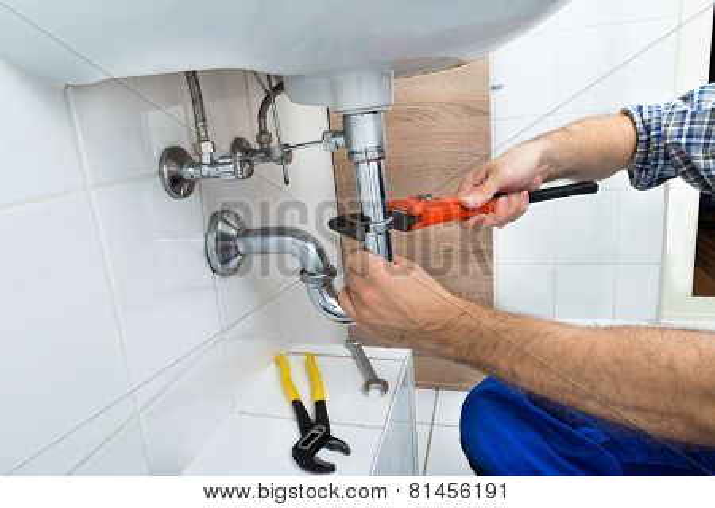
sensor-to-chrome drain pipe located at (x=371, y=178) distance = 0.66 m
pixel (x=682, y=284) depth value = 1.23 m
the yellow handled pliers located at (x=307, y=424) ↔ the chrome drain pipe located at (x=371, y=178) distance = 0.32 m
more distant of the yellow handled pliers / the silver spanner wrench located at (x=366, y=367) = the silver spanner wrench
